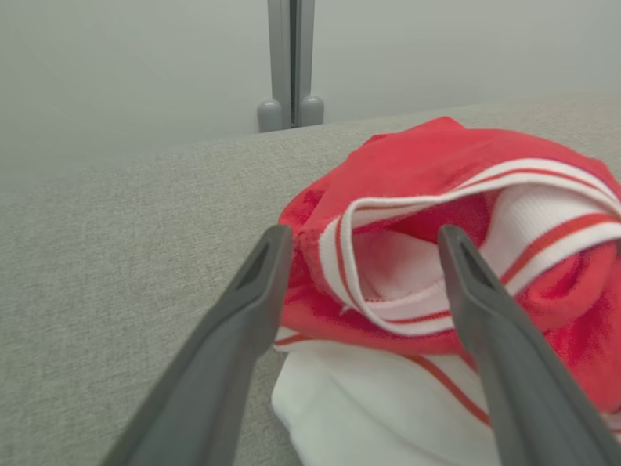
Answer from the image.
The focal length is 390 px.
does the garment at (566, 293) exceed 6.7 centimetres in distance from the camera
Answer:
yes
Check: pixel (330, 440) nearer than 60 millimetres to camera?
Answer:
no
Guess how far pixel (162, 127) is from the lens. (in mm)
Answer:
It's about 593 millimetres away.
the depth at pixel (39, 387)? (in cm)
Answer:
Maybe 18.7 centimetres.
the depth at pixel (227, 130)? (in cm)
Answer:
It's 62.3 centimetres away.
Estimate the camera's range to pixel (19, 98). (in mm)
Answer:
Depth: 515 millimetres.
